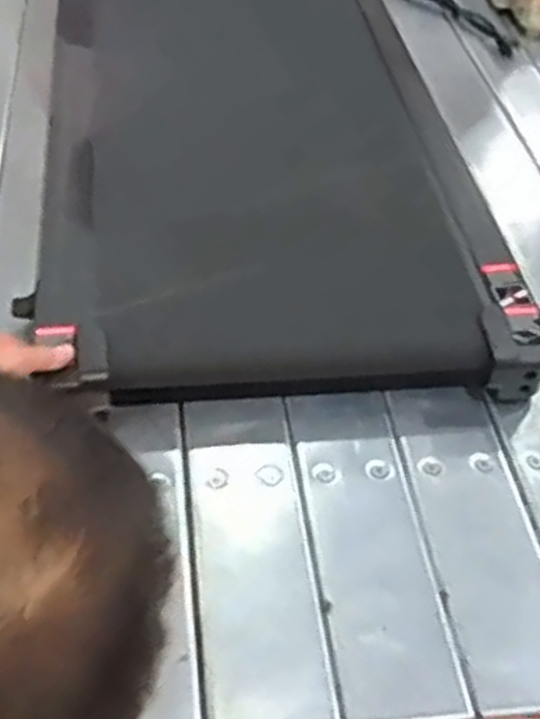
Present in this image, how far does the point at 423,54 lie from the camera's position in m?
1.52

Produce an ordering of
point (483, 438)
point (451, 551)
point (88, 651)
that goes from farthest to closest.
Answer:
point (483, 438) → point (451, 551) → point (88, 651)

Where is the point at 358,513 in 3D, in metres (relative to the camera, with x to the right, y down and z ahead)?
(0.078, 0.136, 0.826)

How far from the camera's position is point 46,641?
297mm

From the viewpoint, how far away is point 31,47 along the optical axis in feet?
4.49

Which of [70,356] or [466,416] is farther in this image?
[466,416]

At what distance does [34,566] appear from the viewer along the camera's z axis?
30.1 cm

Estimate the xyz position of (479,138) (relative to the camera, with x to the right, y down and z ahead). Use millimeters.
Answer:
(313, -330, 1358)

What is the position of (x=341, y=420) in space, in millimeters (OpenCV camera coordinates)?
(70, 59, 905)

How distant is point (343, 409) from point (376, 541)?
5.99 inches

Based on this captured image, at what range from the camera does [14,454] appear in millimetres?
317

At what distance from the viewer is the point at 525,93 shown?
142.6 centimetres

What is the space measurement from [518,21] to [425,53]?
197mm

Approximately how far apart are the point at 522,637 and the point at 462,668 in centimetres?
6.5

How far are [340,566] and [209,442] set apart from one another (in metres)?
0.17

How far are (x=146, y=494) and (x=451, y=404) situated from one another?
0.59m

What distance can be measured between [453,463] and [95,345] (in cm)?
35.1

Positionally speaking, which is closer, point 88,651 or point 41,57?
point 88,651

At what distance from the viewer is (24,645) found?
294mm

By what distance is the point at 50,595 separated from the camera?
30.2 cm

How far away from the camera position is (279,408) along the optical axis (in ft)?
2.96

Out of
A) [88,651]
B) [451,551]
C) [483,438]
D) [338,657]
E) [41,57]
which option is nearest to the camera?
[88,651]

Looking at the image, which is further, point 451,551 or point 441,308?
point 441,308
